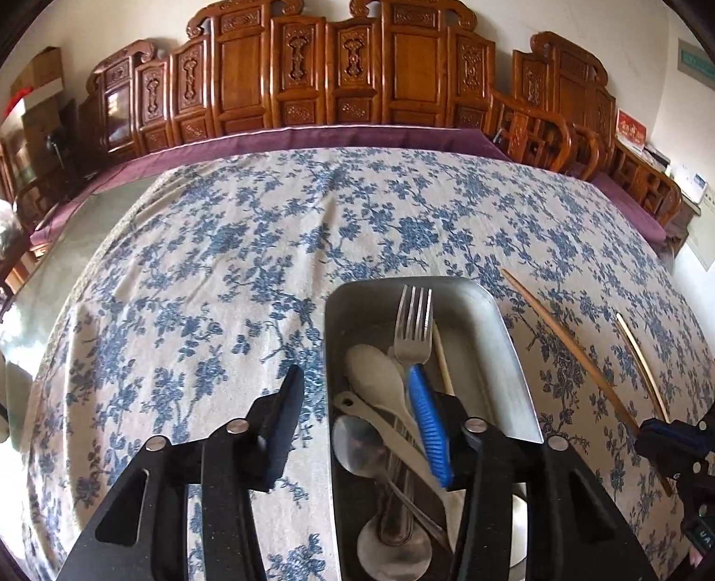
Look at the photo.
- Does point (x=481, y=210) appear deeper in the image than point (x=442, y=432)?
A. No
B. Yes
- B. Yes
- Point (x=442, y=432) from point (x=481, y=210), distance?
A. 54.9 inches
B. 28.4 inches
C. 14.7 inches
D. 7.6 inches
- C. 14.7 inches
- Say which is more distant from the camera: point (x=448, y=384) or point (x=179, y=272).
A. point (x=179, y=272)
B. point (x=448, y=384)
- A. point (x=179, y=272)
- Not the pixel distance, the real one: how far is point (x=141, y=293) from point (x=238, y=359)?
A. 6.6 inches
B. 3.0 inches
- A. 6.6 inches
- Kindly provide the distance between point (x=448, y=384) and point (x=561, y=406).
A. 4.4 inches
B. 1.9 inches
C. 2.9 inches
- A. 4.4 inches
